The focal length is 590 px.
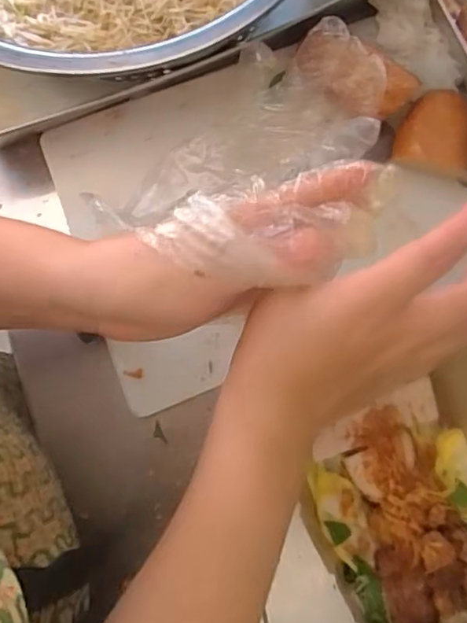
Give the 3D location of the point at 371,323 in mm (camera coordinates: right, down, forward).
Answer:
(65, 3, 272)

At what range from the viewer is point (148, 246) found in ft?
0.909

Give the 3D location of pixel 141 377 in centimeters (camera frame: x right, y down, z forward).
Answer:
(-6.8, 4.5, 46.9)

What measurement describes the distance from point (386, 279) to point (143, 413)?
26.0 centimetres

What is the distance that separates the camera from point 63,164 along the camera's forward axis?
488mm

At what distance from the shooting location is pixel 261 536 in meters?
0.287

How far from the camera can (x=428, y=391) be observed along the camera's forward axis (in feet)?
1.437

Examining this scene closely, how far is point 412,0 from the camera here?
1.472ft

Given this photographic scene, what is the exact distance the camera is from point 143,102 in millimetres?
490

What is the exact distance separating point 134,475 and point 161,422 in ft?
0.137

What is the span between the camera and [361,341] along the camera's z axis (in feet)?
0.898

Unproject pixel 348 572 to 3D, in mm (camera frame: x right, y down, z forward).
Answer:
(83, 176, 444)

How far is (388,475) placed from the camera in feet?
1.370

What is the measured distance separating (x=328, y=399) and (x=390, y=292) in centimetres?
5.7

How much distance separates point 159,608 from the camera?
0.290 meters

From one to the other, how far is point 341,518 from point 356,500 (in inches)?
0.72
